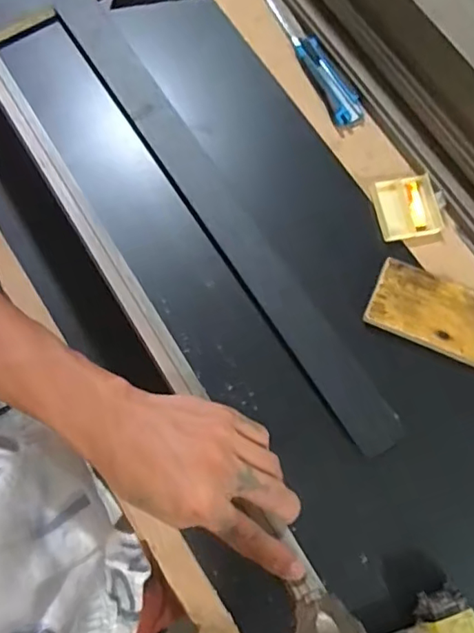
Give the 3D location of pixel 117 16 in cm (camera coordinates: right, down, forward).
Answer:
(-14.7, -36.9, 68.2)

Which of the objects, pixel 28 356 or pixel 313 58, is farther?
pixel 313 58

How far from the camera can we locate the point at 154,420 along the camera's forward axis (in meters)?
0.351

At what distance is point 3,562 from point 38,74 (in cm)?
58.0

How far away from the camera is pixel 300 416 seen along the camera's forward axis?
0.607 m

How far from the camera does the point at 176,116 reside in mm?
649

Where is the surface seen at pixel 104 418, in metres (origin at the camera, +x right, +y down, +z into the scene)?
(-0.084, 0.065, 0.349)

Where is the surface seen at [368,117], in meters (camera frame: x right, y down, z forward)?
(0.158, -0.239, 0.664)

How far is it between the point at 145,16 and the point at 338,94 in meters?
0.256

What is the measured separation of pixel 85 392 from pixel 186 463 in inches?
3.20

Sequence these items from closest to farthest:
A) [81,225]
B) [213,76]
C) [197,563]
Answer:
[81,225] < [197,563] < [213,76]

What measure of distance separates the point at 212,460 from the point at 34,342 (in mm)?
140

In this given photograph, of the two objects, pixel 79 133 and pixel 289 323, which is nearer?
pixel 289 323

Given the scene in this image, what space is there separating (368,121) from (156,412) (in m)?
0.477

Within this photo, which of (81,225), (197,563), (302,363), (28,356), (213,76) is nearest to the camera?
(28,356)

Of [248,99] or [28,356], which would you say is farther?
[248,99]

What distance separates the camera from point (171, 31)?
0.668 metres

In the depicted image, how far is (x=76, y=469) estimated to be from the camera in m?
0.453

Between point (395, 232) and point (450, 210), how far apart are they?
68 millimetres

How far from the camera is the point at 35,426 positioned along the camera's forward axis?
46.6 centimetres

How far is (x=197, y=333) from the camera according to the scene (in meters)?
0.607

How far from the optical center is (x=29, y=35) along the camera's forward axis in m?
0.678

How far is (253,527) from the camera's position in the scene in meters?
0.343
